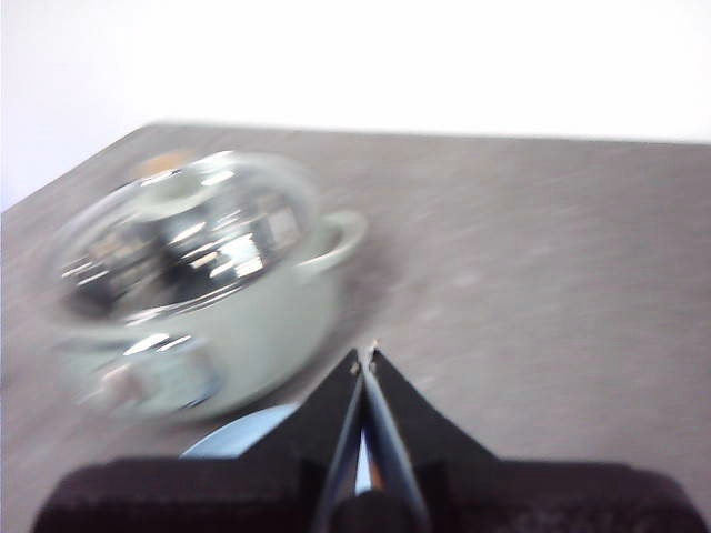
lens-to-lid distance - 51.3 cm
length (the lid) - 22.1 cm
